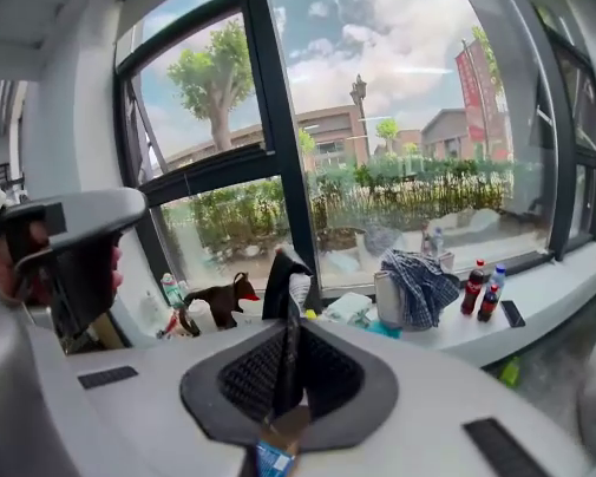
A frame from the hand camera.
**Question:** Between the scrap at pixel (280, 272) and the surface at (345, 188), what's the distance, in cm? Format: JSON
**Answer:** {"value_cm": 65.0}

**Question:** Need the camera-distance difference: the surface at (407, 172) minus the scrap at pixel (280, 272). (in cm) Format: JSON
**Answer:** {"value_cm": 52.5}

**Question:** For the surface at (437, 172) and the surface at (351, 350), which is farther from the camera? Format: JSON
**Answer:** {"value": "surface at (437, 172)"}

**Question:** In terms of distance from the camera, by what margin does the surface at (181, 275) exceed the surface at (345, 188), in cm? Format: JSON
**Answer:** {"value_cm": 37.3}

**Question:** Let me know the depth of the surface at (189, 228). (in cm) Format: JSON
**Answer:** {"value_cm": 91.3}

**Question:** Give the depth of the surface at (288, 165) relative to the camera. (in cm) Format: JSON
**Answer:** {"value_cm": 57.8}

